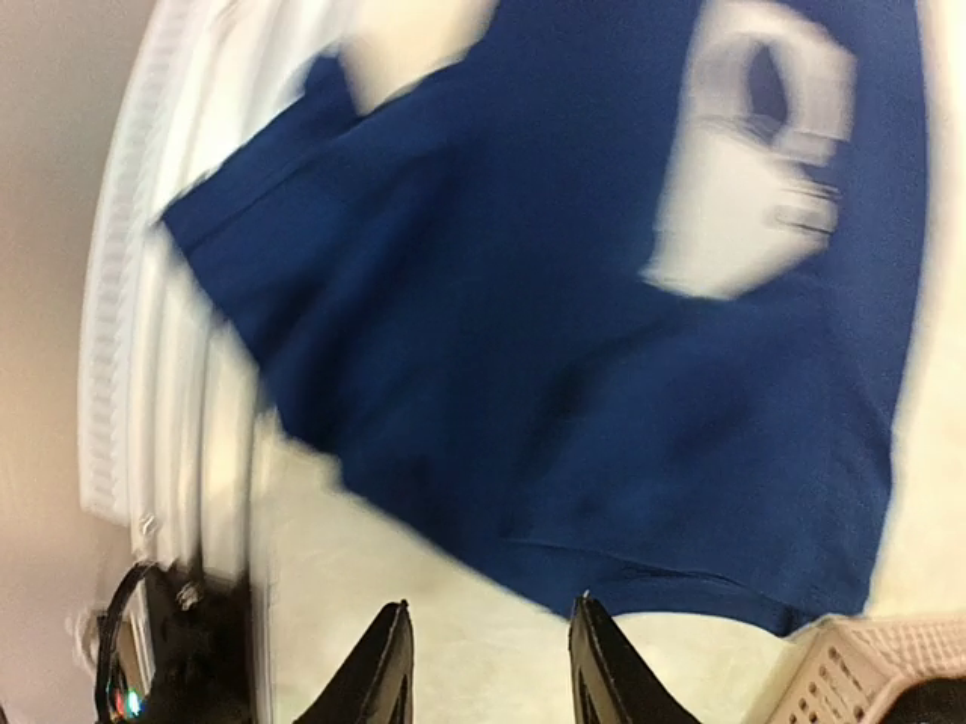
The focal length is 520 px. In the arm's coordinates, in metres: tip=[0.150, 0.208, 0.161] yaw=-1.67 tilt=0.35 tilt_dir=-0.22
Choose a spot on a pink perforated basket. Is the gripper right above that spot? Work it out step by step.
Pink perforated basket: at (861, 662)
Spot straight below the gripper: (475, 449)
Error right in the image: about 0.229 m
Error up in the image: about -0.147 m
Image right, in the arm's axes = (cos(yaw), sin(yaw)) = (cos(-1.67), sin(-1.67)) = (-0.099, -0.995)
Image up, in the arm's axes = (-sin(yaw), cos(yaw)) = (0.995, -0.099)
Move = error right * image right + error up * image up = 0.229 * (-0.099, -0.995) + (-0.147) * (0.995, -0.099) = (-0.169, -0.213) m
New position = tip + move = (0.150, 0.208) + (-0.169, -0.213) = (-0.019, -0.005) m
Length of the move = sqrt((-0.169)^2 + (-0.213)^2) = 0.272 m
Lined up (within 0.02 m)? 0.272 >= 0.02, so no
